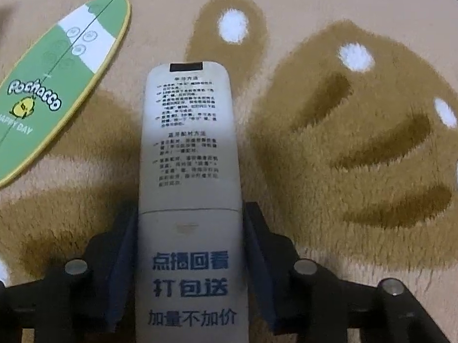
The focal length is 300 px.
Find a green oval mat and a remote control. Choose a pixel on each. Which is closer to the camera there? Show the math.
Green oval mat: at (49, 97), depth ≈ 14.3 cm
Remote control: at (189, 180), depth ≈ 11.2 cm
Depths: 11.2 < 14.3
Closer: remote control
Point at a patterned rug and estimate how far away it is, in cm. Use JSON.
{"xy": [395, 241], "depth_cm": 10.9}
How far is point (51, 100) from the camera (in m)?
0.142
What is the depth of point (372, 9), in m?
0.195
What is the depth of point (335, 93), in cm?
14.9
